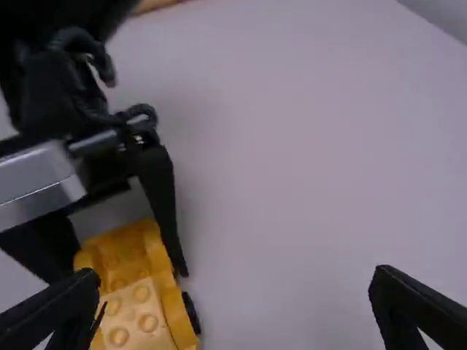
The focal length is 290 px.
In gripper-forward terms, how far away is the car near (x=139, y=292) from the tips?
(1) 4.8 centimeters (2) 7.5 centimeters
(1) 4.8 centimeters
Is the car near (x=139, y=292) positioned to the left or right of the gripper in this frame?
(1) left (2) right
(1) left
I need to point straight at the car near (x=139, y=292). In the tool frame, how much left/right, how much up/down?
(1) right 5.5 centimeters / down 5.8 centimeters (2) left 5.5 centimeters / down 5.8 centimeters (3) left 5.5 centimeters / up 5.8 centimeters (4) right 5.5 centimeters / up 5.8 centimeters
(2) left 5.5 centimeters / down 5.8 centimeters
